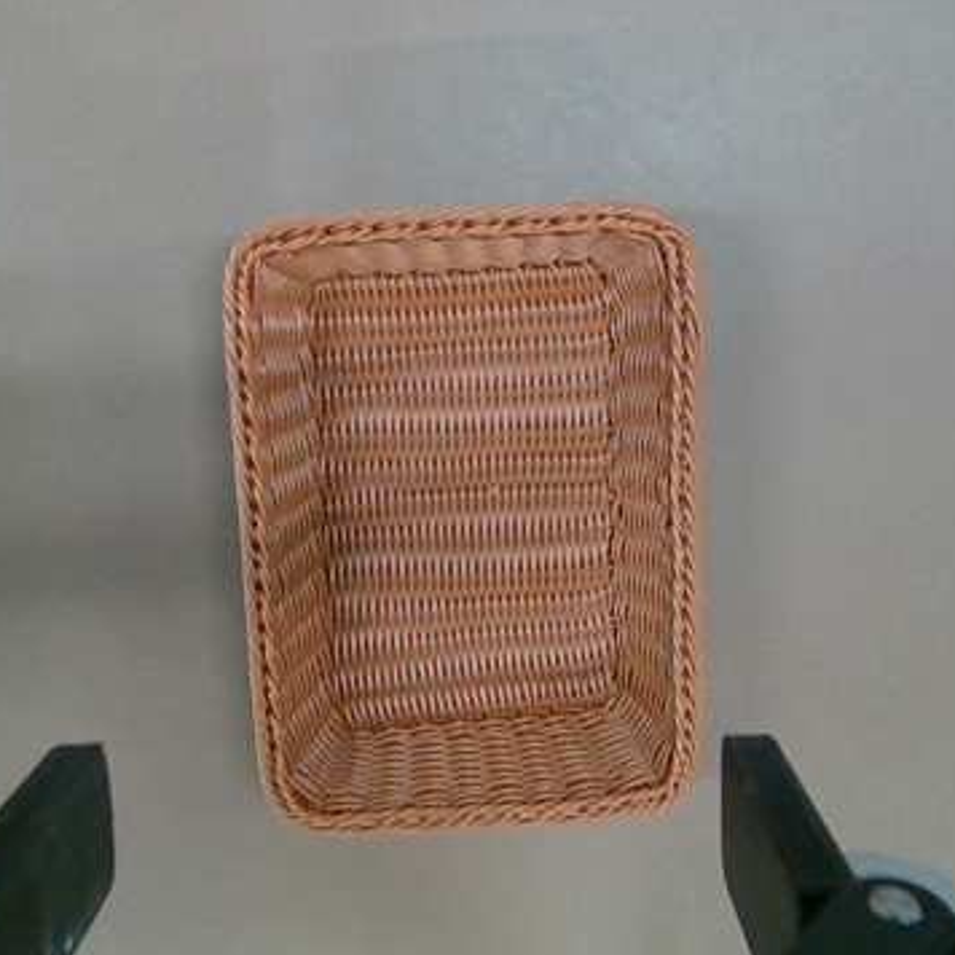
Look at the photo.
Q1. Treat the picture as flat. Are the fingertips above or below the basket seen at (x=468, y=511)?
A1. below

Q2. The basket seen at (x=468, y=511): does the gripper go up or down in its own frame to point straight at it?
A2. down

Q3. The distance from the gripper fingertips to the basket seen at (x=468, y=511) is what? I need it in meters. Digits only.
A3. 0.441

